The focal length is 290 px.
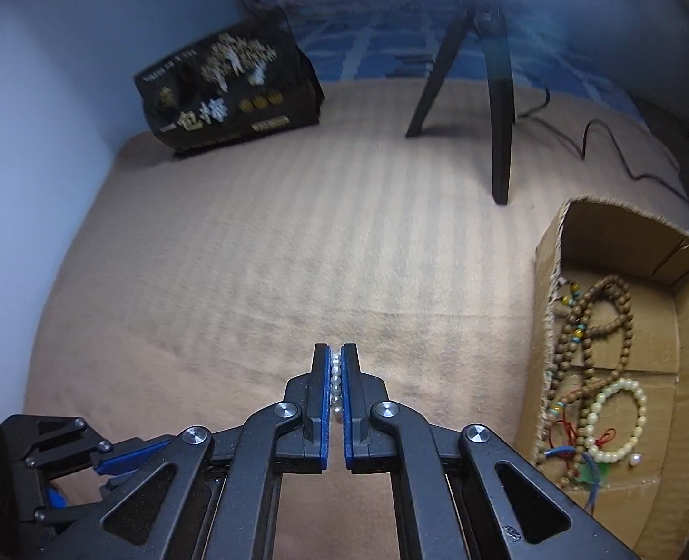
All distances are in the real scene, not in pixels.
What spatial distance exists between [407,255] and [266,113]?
24.5cm

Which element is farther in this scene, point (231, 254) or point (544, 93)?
point (544, 93)

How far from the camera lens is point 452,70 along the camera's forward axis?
1.160ft

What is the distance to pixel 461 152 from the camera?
25.2 cm

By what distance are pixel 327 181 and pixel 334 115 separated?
0.398 feet

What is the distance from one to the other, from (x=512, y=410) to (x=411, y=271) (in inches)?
4.68

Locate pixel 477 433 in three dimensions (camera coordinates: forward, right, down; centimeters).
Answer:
(6.7, 3.7, 4.2)

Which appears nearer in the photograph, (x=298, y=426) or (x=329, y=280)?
(x=298, y=426)

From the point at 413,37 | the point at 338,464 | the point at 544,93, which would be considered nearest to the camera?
the point at 338,464

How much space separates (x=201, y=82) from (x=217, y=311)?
0.926 feet

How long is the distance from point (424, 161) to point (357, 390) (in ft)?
0.766

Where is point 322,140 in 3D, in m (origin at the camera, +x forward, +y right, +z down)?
(0.302, -0.023, -0.157)

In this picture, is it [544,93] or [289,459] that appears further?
[544,93]

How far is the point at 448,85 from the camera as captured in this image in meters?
0.310

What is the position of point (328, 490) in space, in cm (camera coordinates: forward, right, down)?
(14.8, -0.9, 13.1)

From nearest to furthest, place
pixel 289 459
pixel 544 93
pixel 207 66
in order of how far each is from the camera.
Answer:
1. pixel 289 459
2. pixel 207 66
3. pixel 544 93

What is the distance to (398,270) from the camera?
0.209 metres

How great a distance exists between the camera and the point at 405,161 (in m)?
0.259

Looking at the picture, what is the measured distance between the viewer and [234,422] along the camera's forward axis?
181mm

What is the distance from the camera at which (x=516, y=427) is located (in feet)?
0.459

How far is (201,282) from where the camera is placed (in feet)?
0.805

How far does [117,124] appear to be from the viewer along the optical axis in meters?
0.421

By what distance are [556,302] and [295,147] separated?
29.8 cm
